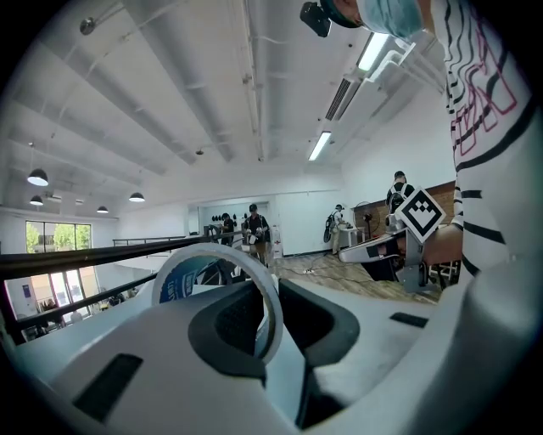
Input: which is nearer, the surface at (321, 277) or the surface at (278, 208)
Output: the surface at (321, 277)
Input: In three-dimensional space, how far apart are the surface at (303, 110) and the surface at (278, 208)? A rough figure will do.
Output: ~10 ft
Input: How much more distant from the viewpoint is the surface at (213, 183) than the surface at (176, 147)? A rough figure will do.
Output: ~4 ft
Input: is the camera less than 4 ft away from the surface at (303, 110)
Answer yes or no.
Output: no
Input: Depth estimate for the surface at (315, 231), please. A rough figure will do.
Output: ~14 ft
Input: distance from camera to the surface at (185, 173)? A rough figure will do.
Output: ~15 ft
